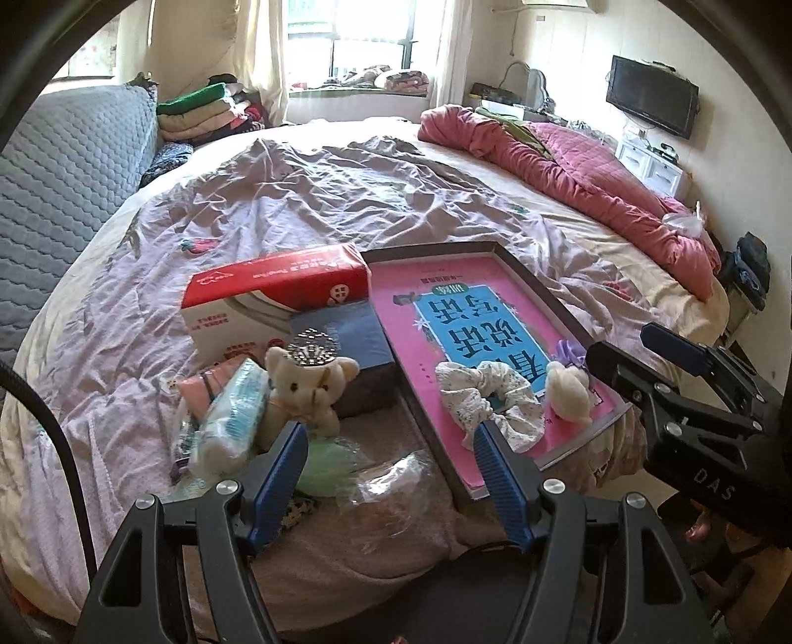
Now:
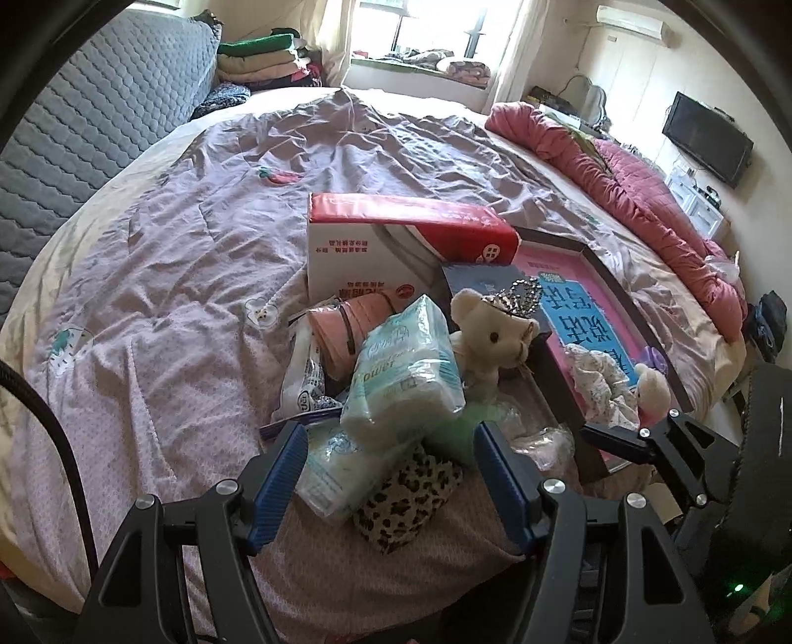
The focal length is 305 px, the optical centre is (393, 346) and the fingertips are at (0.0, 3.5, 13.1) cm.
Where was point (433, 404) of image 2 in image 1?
[219, 454]
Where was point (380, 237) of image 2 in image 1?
[234, 307]
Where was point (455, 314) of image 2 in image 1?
[269, 370]
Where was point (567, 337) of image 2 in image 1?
[456, 351]
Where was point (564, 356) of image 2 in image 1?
[434, 377]
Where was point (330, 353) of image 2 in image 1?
[196, 413]
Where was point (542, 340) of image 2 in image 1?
[388, 370]
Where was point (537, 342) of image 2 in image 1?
[377, 374]
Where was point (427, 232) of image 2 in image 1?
[272, 292]
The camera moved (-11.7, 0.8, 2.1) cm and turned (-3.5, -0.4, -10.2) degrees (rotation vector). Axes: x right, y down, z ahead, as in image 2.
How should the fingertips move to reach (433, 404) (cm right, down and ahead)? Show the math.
In image 1: (219, 454)
Lens distortion: too large to triangulate
Estimated depth ≈ 12.0 cm
Right of the camera = (x - centre x) * depth / focal length = (433 - 393) * 12.0 / 305 = 1.6 cm
Down from the camera = (y - centre y) * depth / focal length = (404 - 346) * 12.0 / 305 = 2.3 cm
Offset = (right, down, depth) - fingertips = (1.6, 2.3, 12.0) - (0.0, 3.5, 13.1) = (1.6, -1.2, -1.1) cm
Would closing now pinch that exact spot? maybe
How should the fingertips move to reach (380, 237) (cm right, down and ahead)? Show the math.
In image 1: (234, 307)
Lens distortion: too large to triangulate
Estimated depth ≈ 21.3 cm
Right of the camera ≈ -0.9 cm
Down from the camera ≈ -8.0 cm
Offset = (right, down, depth) - fingertips = (-0.9, -8.0, 21.3) - (0.0, 3.5, 13.1) = (-0.9, -11.5, 8.2) cm
Would closing now pinch that exact spot? no
